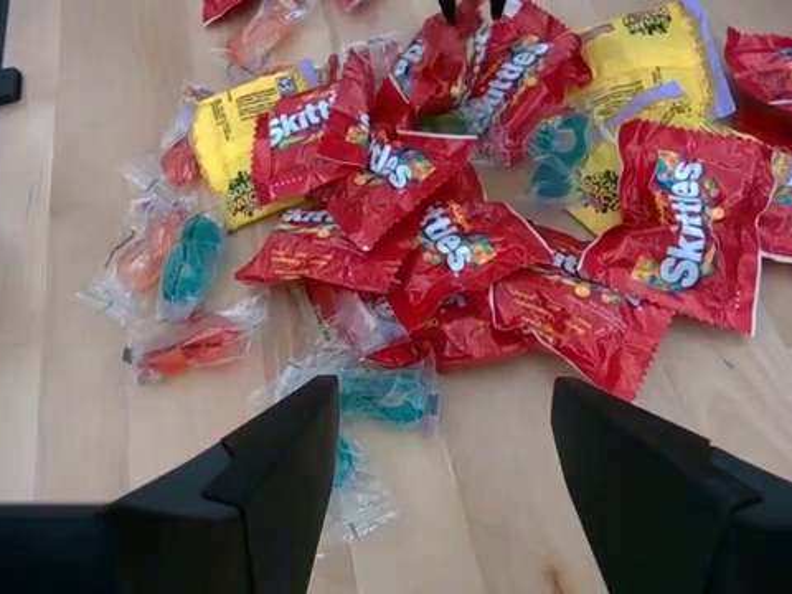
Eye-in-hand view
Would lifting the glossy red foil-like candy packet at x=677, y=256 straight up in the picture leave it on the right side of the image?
yes
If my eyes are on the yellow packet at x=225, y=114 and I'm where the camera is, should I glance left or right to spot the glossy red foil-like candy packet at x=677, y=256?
right
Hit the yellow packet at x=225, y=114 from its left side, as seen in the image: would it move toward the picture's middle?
yes
